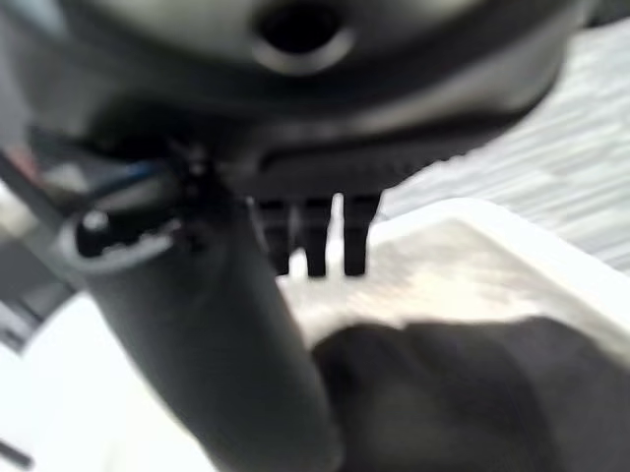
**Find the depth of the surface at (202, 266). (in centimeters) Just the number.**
6.9

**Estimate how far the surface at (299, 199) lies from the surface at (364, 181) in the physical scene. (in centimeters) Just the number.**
2.4

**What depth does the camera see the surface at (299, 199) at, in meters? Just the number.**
0.096

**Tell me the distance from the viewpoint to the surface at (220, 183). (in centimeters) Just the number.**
7.8

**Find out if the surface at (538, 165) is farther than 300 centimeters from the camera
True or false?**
False

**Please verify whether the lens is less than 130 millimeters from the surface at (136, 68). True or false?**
True

